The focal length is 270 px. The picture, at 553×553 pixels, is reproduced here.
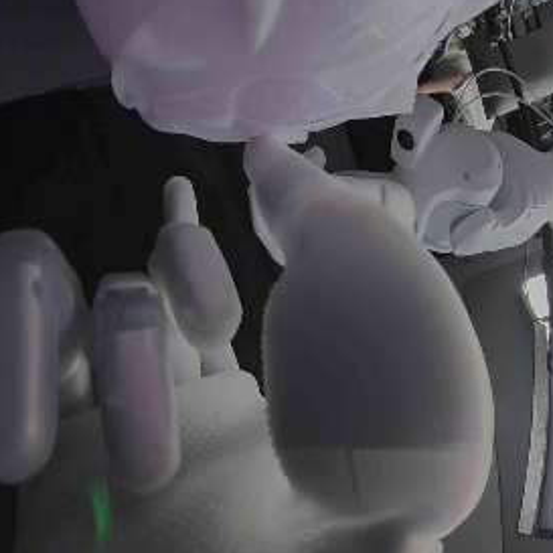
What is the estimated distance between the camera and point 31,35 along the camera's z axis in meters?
0.107

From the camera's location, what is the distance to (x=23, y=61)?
11.8cm

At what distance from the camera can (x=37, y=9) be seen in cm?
9.6

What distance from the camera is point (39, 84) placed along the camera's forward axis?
0.146 m
